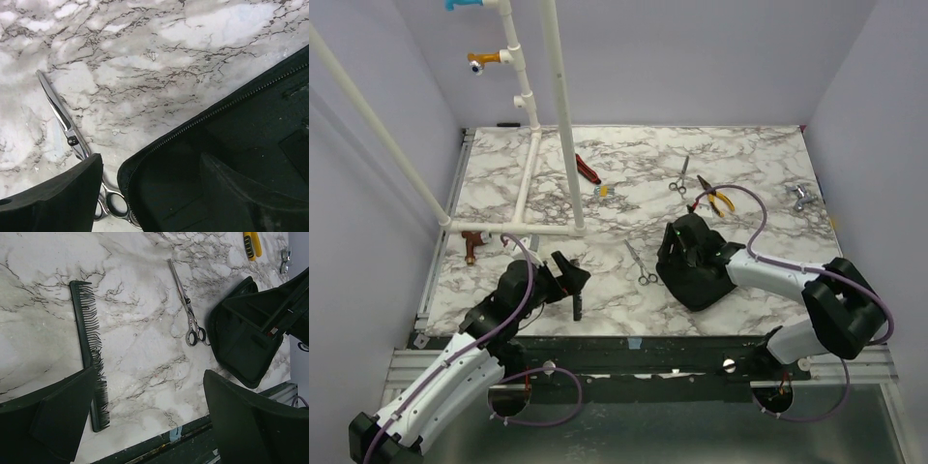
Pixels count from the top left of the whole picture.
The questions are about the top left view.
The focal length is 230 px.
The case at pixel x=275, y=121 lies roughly 8.1 cm from the fingertips.
